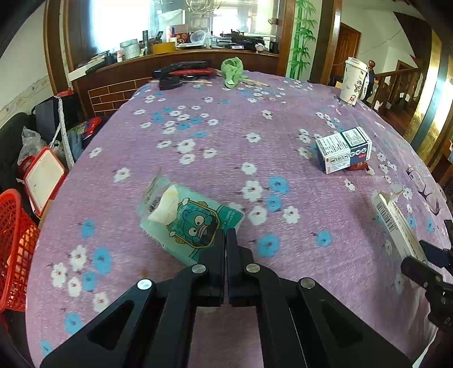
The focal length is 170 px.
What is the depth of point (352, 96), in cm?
43.2
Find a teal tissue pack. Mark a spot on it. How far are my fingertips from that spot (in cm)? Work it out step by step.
Where the fingertips would meet: pixel (225, 233), depth ~ 13.1 cm
Teal tissue pack: pixel (183, 220), depth ~ 12.5 cm
Ahead = object depth - fingertip depth = 12.5 - 13.1 = -0.6 cm
Right of the fingertips ~ -3.1 cm
Down from the fingertips ~ -1.1 cm
Total distance = sqrt(ahead**2 + right**2 + down**2) = sqrt((-0.6)**2 + (-3.1)**2 + (-1.1)**2) = 3.3 cm
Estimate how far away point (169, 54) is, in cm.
57.2
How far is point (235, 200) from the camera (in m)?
0.174
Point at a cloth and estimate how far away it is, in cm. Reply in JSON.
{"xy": [241, 146], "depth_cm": 23.4}
